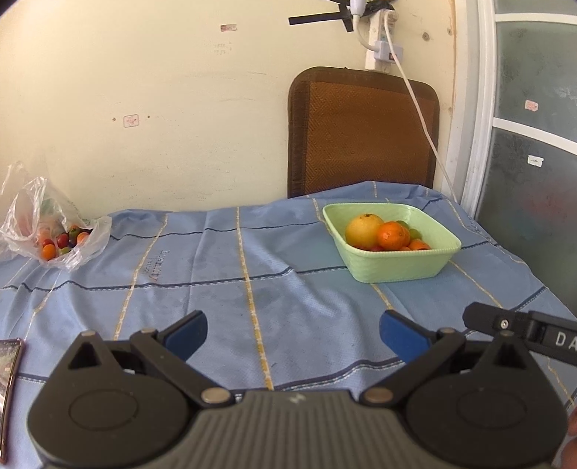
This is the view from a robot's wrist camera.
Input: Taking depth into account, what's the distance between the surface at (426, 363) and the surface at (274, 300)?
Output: ~24.6 cm.
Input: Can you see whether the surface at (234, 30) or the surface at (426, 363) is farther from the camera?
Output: The surface at (234, 30).
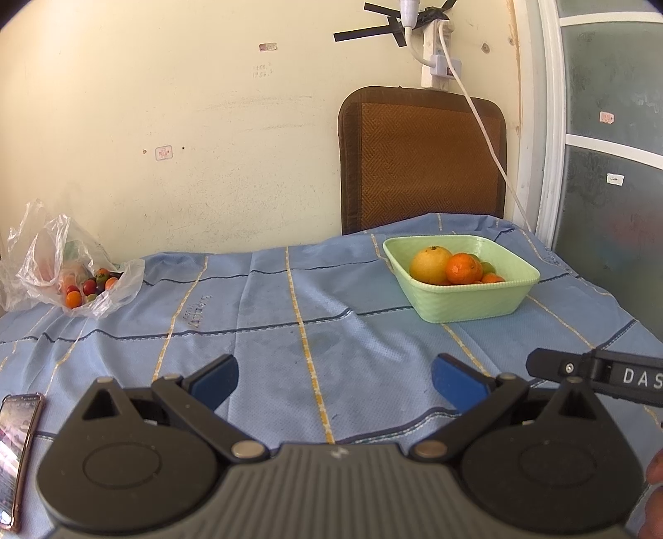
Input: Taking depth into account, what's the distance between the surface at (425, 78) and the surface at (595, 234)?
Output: ~44.7 cm.
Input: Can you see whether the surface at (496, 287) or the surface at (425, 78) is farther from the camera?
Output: The surface at (425, 78).
